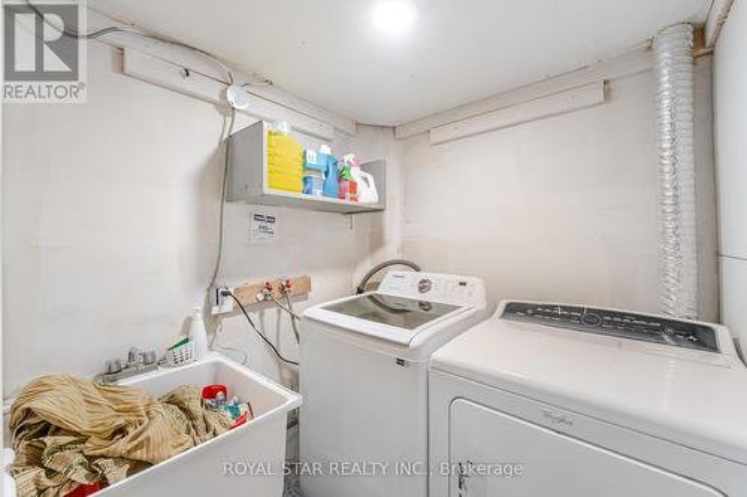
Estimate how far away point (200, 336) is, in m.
1.532
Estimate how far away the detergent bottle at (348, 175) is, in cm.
195.7
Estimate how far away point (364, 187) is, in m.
2.070
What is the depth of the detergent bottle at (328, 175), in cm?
187.1
